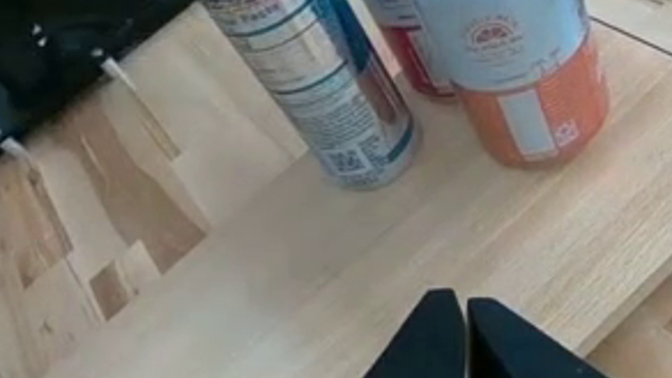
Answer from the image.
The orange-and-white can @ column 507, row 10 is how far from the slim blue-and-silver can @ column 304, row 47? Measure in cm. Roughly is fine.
About 9 centimeters apart.
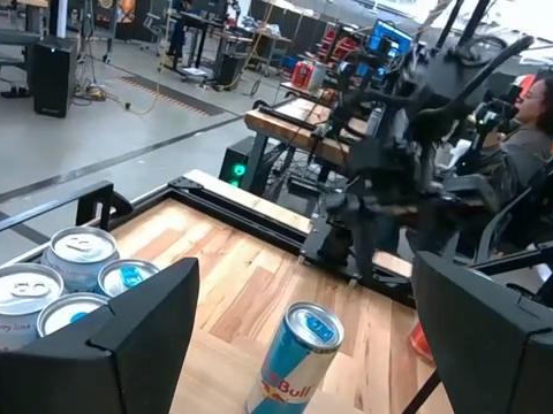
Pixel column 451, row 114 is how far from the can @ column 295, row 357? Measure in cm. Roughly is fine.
About 28 centimeters apart.
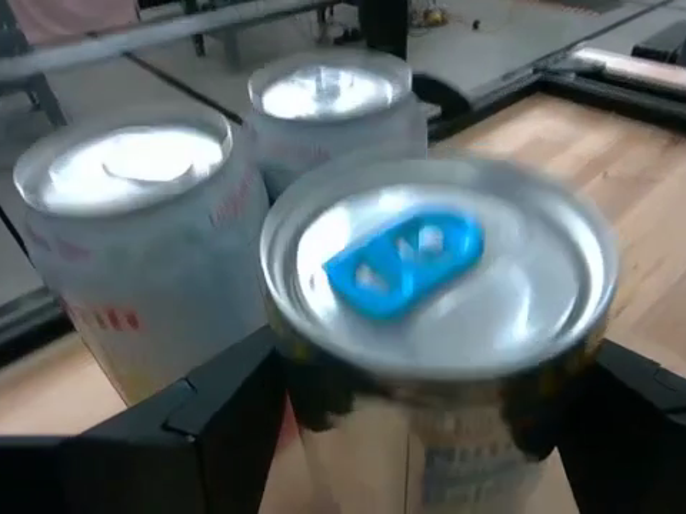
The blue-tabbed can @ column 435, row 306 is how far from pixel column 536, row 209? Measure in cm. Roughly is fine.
About 3 centimeters apart.
